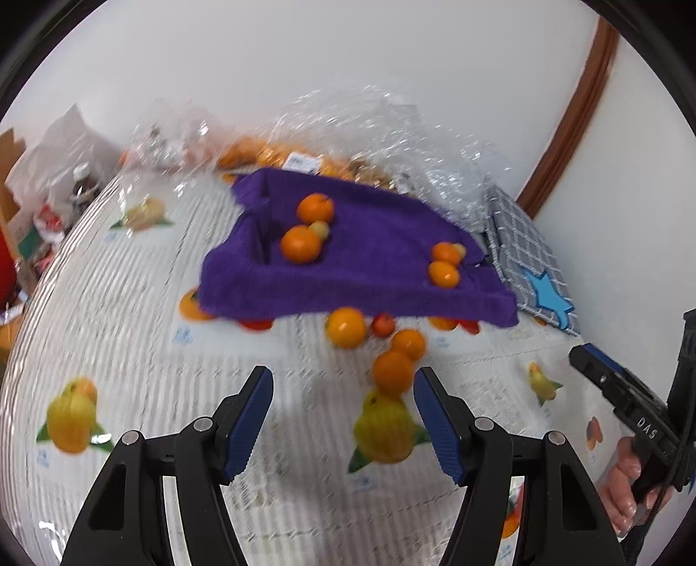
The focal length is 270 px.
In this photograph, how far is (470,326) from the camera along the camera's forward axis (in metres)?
0.300

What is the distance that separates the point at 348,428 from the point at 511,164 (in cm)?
75.8

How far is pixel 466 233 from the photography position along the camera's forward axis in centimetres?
39.5

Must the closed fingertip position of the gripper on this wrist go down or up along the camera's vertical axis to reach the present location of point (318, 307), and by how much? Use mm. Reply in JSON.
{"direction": "up", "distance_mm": 30}

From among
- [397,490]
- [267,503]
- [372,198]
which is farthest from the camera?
[372,198]

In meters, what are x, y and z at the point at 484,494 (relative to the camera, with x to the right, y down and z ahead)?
(0.033, 0.046, 0.045)

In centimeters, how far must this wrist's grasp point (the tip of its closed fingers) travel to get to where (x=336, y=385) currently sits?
7.7

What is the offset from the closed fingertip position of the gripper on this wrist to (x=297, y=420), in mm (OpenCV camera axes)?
(-32, 48, 42)

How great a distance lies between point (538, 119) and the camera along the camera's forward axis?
440mm

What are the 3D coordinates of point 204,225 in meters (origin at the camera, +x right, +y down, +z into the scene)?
(-0.159, -0.087, 0.268)

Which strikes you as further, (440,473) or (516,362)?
(516,362)

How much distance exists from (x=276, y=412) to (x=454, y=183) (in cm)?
45.4

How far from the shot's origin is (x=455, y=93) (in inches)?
16.08

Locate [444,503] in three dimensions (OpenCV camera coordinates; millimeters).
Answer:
(78, 157, 154)

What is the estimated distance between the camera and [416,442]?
0.186m

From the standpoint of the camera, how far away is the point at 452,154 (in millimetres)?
385

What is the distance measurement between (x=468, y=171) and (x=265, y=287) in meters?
0.403

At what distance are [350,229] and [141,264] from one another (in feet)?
0.832

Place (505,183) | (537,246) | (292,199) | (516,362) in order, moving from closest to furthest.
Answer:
(516,362) < (292,199) < (537,246) < (505,183)

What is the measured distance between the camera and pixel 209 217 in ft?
0.918

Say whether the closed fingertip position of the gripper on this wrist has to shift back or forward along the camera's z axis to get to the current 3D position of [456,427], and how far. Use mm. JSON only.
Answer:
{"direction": "back", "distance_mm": 60}

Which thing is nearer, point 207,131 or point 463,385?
point 463,385

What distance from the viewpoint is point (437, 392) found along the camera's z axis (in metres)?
0.090

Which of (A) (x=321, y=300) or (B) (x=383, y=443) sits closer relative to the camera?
(B) (x=383, y=443)

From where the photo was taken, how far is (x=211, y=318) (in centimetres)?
20.0

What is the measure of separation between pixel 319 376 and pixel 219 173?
1.125ft

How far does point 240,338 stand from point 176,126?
1.055ft
